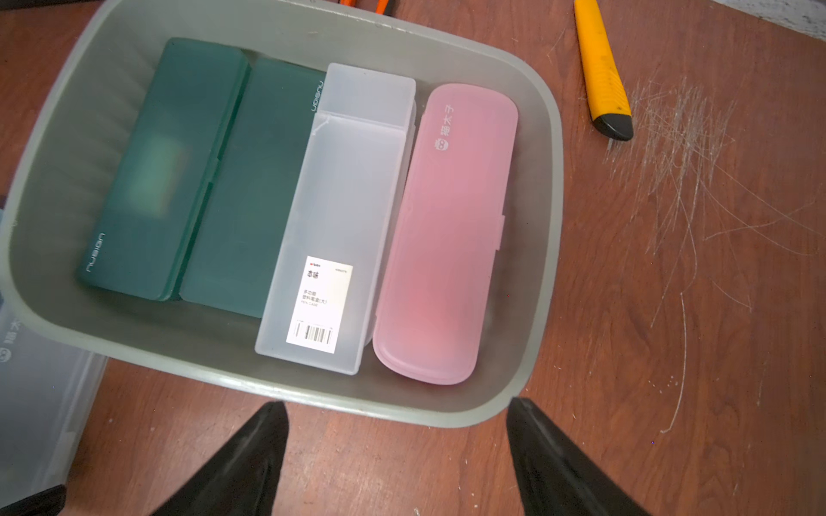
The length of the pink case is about 21.5 cm.
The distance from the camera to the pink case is 21.9 cm.
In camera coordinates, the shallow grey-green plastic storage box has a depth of 19.9 cm.
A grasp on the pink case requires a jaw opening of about 7.7 cm.
